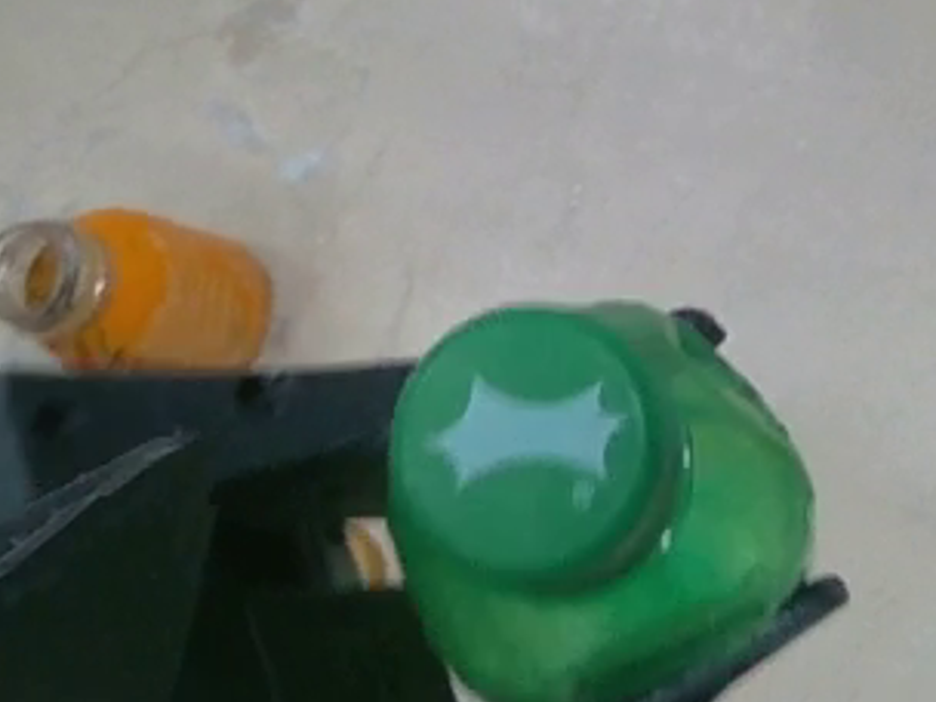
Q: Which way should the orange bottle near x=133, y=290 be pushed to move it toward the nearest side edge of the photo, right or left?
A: left
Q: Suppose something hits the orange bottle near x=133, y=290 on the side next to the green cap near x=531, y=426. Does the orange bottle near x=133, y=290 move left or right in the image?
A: left
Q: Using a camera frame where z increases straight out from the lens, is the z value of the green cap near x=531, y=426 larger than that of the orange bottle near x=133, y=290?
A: no
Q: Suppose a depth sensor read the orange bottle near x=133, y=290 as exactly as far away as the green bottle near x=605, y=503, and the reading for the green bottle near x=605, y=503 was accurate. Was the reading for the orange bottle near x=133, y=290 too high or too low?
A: too low
